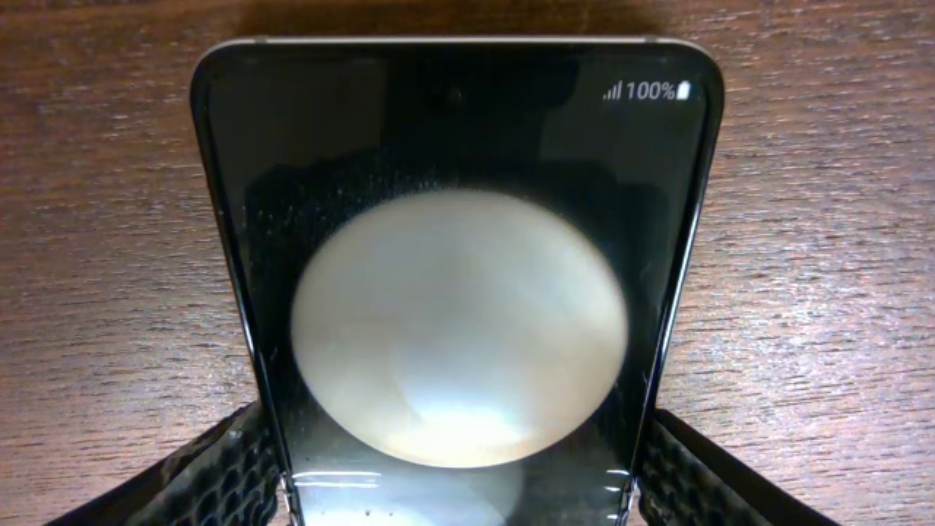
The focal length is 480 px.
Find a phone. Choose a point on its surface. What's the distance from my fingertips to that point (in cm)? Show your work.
Where the fingertips would meet: pixel (463, 431), depth ≈ 9.5 cm
Phone: pixel (348, 124), depth ≈ 6.5 cm
Ahead = object depth − fingertip depth = 6.5 − 9.5 = -3.0 cm
Right of the fingertips ≈ -1.5 cm
Down from the fingertips ≈ -5.3 cm
Distance = √(ahead² + right² + down²) = √((-3.0)² + (-1.5)² + (-5.3)²) = 6.3 cm
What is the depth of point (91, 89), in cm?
7.0
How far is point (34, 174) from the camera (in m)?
0.07
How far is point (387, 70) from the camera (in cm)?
6.2
